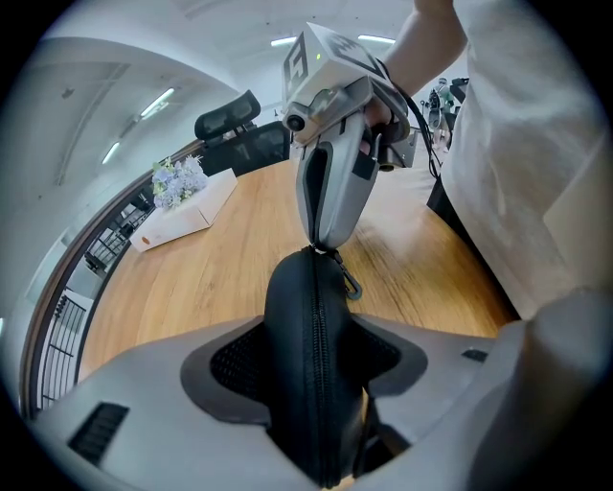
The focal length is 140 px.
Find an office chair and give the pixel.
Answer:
(230, 114)

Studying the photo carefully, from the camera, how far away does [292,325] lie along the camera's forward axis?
8.4 centimetres

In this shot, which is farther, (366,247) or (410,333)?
(366,247)

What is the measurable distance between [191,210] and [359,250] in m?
0.32

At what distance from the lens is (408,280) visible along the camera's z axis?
132mm

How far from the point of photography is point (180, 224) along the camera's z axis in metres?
0.27

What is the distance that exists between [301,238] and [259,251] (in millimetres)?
64

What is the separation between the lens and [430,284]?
12.2 cm

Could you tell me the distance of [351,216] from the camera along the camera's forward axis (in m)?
0.10

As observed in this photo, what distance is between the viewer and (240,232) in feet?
0.81

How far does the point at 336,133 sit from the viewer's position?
0.304 feet

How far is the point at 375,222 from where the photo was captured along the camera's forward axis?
19.8 cm

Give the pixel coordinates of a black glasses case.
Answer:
(306, 316)

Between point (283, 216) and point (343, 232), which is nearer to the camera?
point (343, 232)

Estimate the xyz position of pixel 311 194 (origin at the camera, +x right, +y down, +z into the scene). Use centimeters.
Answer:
(0.6, -4.7, 12.9)

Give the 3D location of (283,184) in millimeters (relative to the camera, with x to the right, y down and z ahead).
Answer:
(-55, -156, 351)

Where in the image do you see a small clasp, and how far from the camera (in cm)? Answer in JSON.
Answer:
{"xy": [351, 284], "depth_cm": 14.0}

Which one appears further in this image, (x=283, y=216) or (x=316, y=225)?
(x=283, y=216)

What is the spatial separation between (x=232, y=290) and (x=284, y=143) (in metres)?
0.71

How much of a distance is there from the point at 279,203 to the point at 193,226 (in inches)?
7.88
